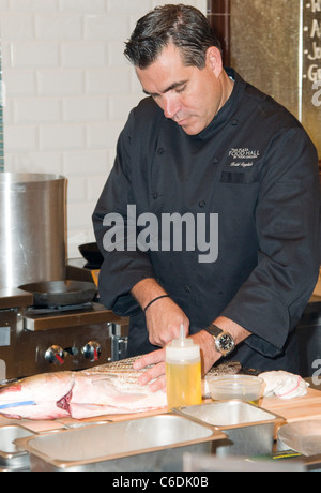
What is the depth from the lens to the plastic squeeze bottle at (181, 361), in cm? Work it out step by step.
Edge pixels: (181, 324), (184, 407)
Actual size across the view ≈ 12.8 cm
Size in the image = √((184 − 181)² + (407 − 324)²) = 83 px
Focal length ≈ 1120 px
Distance from the camera = focal length × actual size ÷ size in the image = 1120 × 12.8 ÷ 83 = 172.7 cm
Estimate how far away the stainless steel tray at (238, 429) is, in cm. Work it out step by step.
Edge pixels: (179, 412), (280, 417)
Actual size across the view ≈ 14.5 cm
Size in the image = √((280 − 179)² + (417 − 412)²) = 101 px
Distance from the camera = focal length × actual size ÷ size in the image = 1120 × 14.5 ÷ 101 = 160.8 cm
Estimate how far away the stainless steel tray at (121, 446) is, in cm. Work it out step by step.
Edge pixels: (18, 442), (225, 438)
Actual size across the view ≈ 28.2 cm
Size in the image = √((225 − 18)² + (442 − 438)²) = 207 px
Distance from the camera = focal length × actual size ÷ size in the image = 1120 × 28.2 ÷ 207 = 152.6 cm
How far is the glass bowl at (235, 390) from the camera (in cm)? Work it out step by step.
Edge pixels: (207, 386), (263, 389)
Actual size across the view ≈ 9.0 cm
Size in the image = √((263 − 207)² + (389 − 386)²) = 56 px
Distance from the camera = focal length × actual size ÷ size in the image = 1120 × 9.0 ÷ 56 = 180.0 cm
